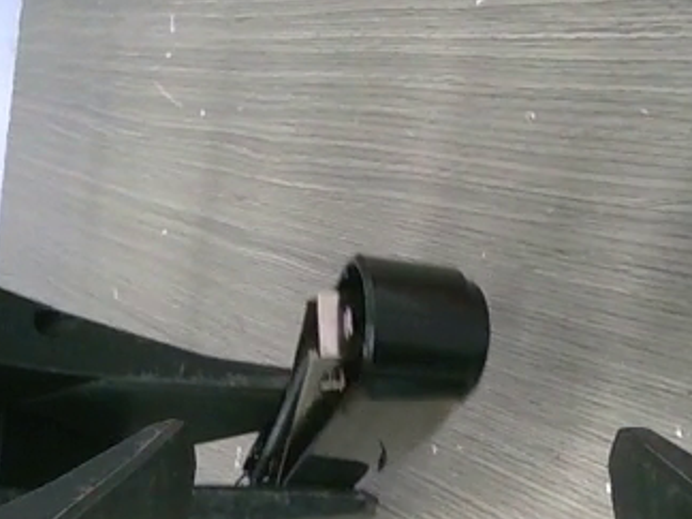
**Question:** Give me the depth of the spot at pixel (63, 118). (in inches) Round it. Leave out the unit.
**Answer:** 24

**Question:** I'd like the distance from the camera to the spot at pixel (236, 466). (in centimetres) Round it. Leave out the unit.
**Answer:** 42

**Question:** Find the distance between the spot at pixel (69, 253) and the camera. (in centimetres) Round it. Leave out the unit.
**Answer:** 59

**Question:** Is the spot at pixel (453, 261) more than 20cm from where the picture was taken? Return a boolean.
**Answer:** true

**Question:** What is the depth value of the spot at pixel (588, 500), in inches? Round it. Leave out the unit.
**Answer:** 11

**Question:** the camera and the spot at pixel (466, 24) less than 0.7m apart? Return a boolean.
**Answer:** true

